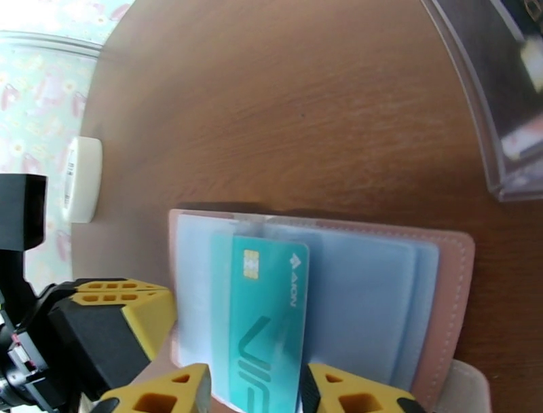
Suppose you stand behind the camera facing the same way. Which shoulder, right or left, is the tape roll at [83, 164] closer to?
left
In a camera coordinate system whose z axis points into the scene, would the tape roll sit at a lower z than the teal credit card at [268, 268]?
no
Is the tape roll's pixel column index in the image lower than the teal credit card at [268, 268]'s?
yes
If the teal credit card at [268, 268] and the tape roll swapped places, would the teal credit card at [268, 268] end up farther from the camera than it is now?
yes
